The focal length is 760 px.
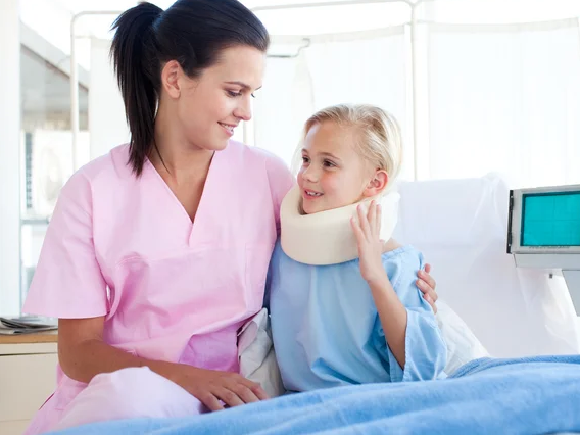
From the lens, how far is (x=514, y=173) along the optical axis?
2823 mm

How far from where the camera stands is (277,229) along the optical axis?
1.80 m

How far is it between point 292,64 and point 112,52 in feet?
4.11

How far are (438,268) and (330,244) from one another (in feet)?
2.45

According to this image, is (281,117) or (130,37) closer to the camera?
(130,37)

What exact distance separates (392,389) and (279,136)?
79.0 inches

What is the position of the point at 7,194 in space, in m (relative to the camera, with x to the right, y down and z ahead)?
(-1.26, -0.10, 3.42)

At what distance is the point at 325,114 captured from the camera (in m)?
1.66

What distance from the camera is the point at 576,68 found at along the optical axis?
2.79m

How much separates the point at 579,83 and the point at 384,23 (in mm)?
953

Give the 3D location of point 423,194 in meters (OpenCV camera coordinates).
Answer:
(0.40, -0.07, 2.28)

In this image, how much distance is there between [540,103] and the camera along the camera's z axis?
2838mm

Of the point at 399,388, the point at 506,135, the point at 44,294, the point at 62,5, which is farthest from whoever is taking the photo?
the point at 62,5

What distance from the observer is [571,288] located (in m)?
2.11

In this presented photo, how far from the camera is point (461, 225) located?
2.26 m

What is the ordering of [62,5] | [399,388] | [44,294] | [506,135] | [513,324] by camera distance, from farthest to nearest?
[62,5], [506,135], [513,324], [44,294], [399,388]

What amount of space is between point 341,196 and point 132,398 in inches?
25.3

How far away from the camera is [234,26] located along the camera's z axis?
5.18 ft

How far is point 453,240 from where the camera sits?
2.25 meters

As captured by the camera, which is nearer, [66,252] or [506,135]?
[66,252]

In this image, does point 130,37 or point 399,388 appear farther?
point 130,37

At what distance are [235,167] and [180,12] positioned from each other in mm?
368

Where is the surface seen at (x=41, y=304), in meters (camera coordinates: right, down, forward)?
(-0.52, 0.18, 1.58)
